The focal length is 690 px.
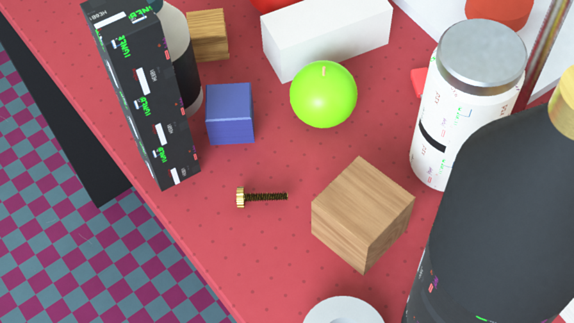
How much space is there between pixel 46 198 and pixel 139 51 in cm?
92.4

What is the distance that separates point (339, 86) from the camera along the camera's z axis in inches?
23.61

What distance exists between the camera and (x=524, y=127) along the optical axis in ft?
0.99

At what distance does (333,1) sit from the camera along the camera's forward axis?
25.81 inches

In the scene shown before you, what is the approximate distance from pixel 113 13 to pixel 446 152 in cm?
27.3

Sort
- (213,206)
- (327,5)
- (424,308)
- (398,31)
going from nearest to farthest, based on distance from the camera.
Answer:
(424,308) → (213,206) → (327,5) → (398,31)

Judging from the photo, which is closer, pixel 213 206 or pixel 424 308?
pixel 424 308

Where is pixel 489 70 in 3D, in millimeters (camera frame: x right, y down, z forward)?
(140, -63, 477)

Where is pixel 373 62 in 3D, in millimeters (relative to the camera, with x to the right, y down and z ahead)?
(85, -97, 679)

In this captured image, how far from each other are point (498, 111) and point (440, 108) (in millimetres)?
41

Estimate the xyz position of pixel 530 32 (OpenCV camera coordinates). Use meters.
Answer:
(0.238, -0.126, 0.675)

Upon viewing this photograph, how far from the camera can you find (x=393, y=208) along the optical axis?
0.53 meters

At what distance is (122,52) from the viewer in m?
0.46

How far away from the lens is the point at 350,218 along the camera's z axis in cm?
52.8

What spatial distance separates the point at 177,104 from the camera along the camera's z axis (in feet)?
1.74

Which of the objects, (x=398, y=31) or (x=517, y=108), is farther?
(x=398, y=31)

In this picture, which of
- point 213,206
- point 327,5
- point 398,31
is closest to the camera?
point 213,206

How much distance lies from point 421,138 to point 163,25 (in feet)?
0.75

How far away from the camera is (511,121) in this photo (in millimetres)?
319

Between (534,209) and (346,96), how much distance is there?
0.32m

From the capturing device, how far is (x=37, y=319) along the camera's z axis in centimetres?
118.2

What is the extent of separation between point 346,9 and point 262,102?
11.7 centimetres
